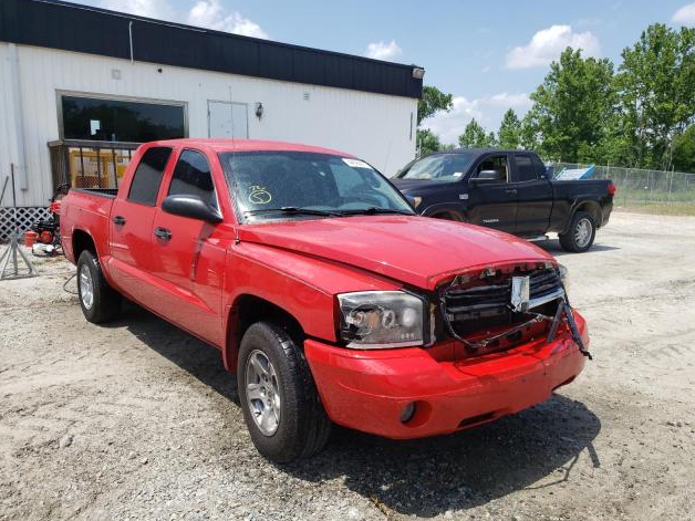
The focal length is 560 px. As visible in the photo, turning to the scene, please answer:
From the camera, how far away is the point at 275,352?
2925mm

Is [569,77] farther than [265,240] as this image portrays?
Yes

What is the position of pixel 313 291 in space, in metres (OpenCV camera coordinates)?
(-0.17, 0.15, 2.74)

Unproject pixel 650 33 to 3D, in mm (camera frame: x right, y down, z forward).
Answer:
(23467, -17588, 43060)

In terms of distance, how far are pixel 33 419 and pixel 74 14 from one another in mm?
11664

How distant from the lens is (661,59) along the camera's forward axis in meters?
42.2

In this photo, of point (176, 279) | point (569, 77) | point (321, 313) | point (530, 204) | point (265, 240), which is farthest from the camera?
point (569, 77)

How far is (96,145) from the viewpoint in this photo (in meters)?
12.3

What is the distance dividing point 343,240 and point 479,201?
6623 mm

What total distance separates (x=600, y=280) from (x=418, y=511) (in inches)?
258

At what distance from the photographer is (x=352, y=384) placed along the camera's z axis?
2569 mm

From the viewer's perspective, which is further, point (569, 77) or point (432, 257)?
point (569, 77)

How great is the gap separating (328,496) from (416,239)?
144 centimetres

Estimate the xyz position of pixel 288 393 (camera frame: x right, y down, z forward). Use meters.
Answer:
(-0.30, 0.68, 2.83)

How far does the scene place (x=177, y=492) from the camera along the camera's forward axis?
2.86 meters

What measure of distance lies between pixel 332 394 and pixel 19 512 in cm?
163

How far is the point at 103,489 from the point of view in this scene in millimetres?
2890

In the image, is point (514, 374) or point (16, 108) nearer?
point (514, 374)

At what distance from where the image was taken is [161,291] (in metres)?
4.24

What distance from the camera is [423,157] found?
1018 cm

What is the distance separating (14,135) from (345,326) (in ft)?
40.0

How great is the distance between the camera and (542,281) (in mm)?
3191

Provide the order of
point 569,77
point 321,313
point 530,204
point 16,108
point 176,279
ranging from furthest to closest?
1. point 569,77
2. point 16,108
3. point 530,204
4. point 176,279
5. point 321,313
